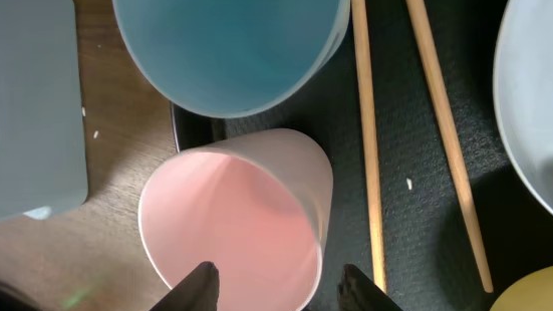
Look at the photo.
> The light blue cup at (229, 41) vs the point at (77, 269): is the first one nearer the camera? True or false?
true
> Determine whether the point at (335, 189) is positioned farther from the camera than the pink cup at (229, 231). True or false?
true
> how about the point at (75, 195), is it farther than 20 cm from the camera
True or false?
true
